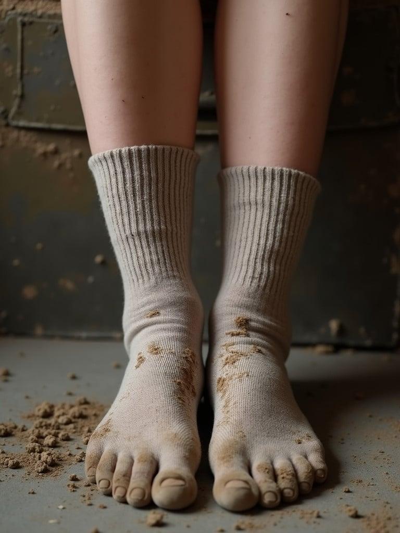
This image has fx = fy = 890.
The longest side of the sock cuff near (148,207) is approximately 107 mm.
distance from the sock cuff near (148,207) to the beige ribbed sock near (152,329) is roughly 96 mm
